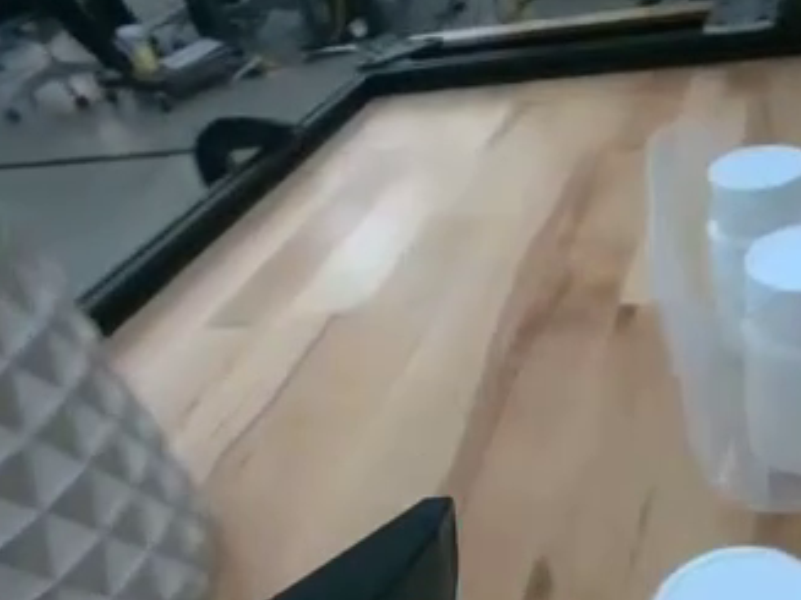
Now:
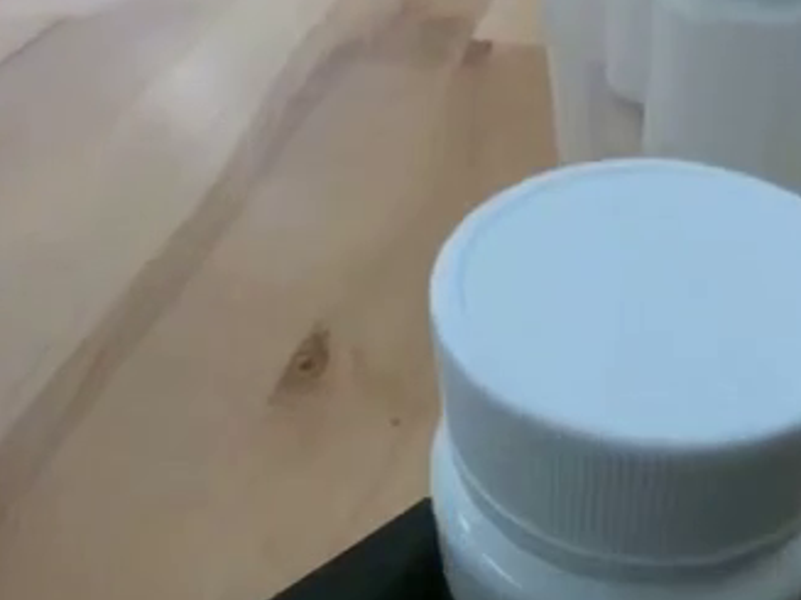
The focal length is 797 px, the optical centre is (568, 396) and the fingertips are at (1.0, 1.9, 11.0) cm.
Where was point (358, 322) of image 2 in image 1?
[569, 555]
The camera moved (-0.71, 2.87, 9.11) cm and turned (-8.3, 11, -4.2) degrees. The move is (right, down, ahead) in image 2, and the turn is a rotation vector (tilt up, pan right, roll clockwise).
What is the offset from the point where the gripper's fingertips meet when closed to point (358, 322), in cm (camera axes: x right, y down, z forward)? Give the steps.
In image 1: (569, 555)
Lens distortion: small
With the camera's turn undone = (569, 555) rotated by (8.3, -11, 4.2) degrees = (408, 433)
Shift in y = 433 - 322 = 111 px
Pixels from centre = 433 - 396 = 37 px
Depth = (focal length · move down - pixels from centre · move ahead) / shift = (797 · 2.87 - 37 · 9.11) / 111 = (2287.39 - 337.07) / 111 = 1950.32 / 111 = 17.6 cm
Right of the camera = (x - centre x) · depth / focal length = (358 - 568) · 17.6 / 797 = -4.6 cm
Down from the camera = (y - centre y) · depth / focal length = (322 - 396) · 17.6 / 797 = -1.6 cm
Offset = (right, down, depth) - fingertips = (-4.6, -1.6, 17.6) - (1.0, 1.9, 11.0) = (-5.6, -3.5, 6.6) cm
Would the fingertips close on that exact spot? no
